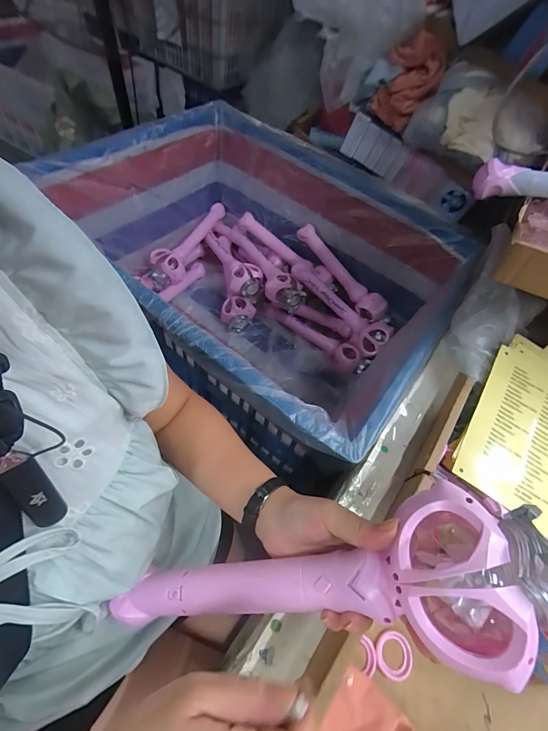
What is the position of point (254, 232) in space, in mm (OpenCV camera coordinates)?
(-58, -392, 950)

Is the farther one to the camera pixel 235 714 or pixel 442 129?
pixel 442 129

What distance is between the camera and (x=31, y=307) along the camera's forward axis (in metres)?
0.17

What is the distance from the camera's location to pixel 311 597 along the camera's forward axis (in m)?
0.24

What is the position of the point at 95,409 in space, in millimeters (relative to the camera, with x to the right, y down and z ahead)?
(-116, 29, 210)

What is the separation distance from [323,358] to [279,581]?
712mm

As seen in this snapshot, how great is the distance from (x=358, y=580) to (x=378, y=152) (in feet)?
2.77

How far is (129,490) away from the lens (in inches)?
10.03

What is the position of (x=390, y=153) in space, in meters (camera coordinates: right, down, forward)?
(0.263, -0.479, 0.730)

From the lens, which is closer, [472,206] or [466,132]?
[466,132]

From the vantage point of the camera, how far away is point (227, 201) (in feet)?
3.31

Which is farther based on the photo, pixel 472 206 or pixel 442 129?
pixel 472 206

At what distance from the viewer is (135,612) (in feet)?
0.97

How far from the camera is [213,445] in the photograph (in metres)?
0.35

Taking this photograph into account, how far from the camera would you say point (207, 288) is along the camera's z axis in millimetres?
1017

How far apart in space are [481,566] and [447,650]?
2.09 inches

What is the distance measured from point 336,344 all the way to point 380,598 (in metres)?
0.76

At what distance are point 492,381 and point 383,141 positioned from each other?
0.58 m

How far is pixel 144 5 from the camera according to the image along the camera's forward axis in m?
1.30

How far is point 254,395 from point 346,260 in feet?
1.97

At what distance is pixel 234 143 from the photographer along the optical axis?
83.5cm

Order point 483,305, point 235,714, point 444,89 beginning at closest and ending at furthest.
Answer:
point 235,714
point 483,305
point 444,89

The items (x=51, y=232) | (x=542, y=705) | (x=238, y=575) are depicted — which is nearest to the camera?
(x=51, y=232)
